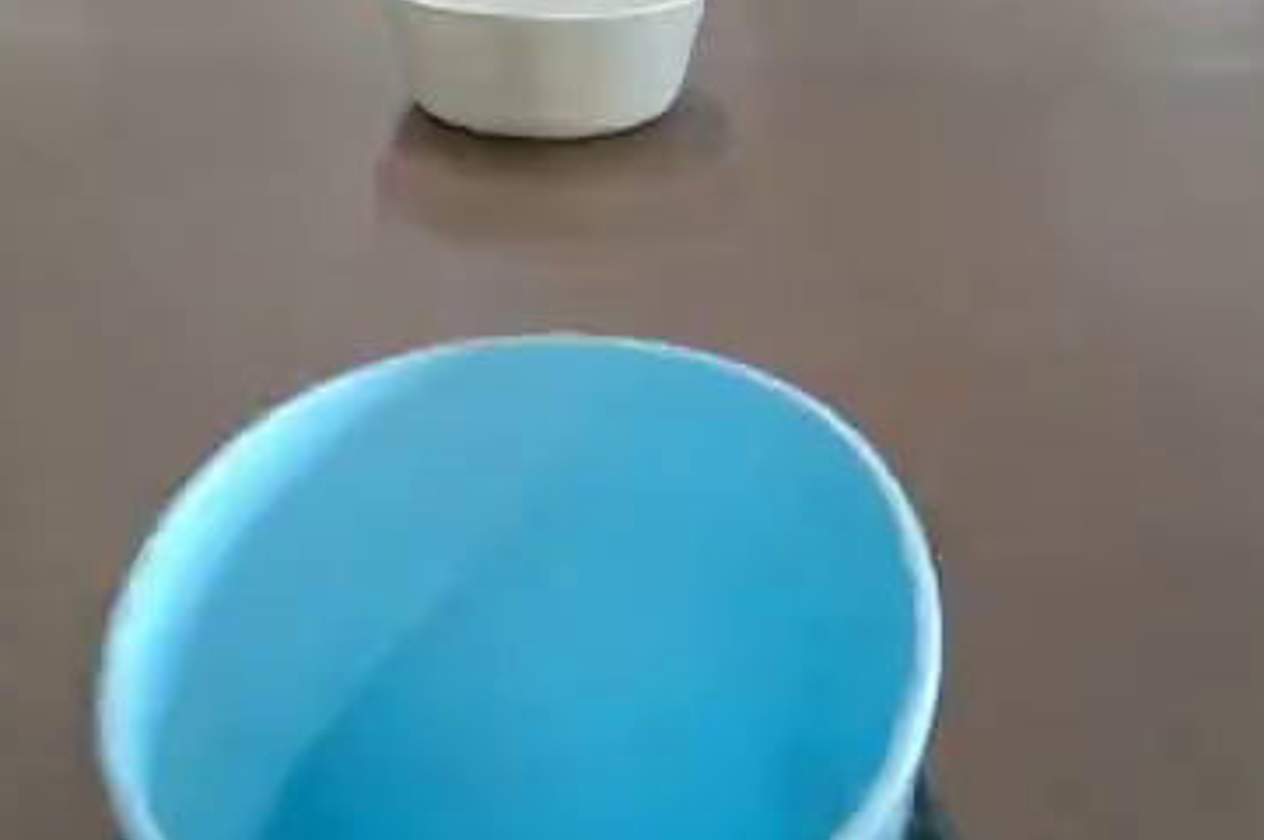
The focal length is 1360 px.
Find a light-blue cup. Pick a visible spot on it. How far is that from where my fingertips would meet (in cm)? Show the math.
Where the fingertips would meet: at (568, 768), depth ≈ 15.6 cm
Light-blue cup: at (519, 684), depth ≈ 15.4 cm
Forward = object depth - fingertip depth = 15.4 - 15.6 = -0.2 cm
Right of the fingertips ≈ -0.5 cm
Down from the fingertips ≈ -1.0 cm
Total distance = √(forward² + right² + down²) = √((-0.2)² + (-0.5)² + (-1.0)²) = 1.1 cm
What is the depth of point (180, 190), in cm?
41.0
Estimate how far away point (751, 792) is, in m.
0.15
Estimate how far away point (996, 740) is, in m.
0.21
